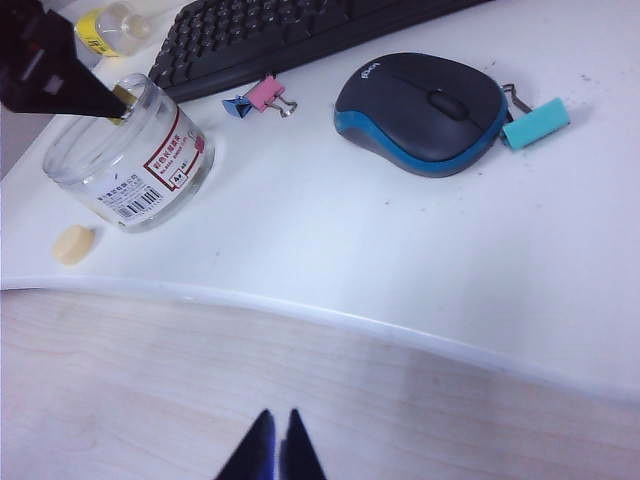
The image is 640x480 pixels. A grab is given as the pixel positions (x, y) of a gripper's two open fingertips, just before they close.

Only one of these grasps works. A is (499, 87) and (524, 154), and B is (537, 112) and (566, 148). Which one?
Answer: B

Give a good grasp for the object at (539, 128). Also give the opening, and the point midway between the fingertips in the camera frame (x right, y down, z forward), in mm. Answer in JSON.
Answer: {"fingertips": [[546, 90], [582, 164]], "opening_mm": 51, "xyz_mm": [104, -50, 200]}

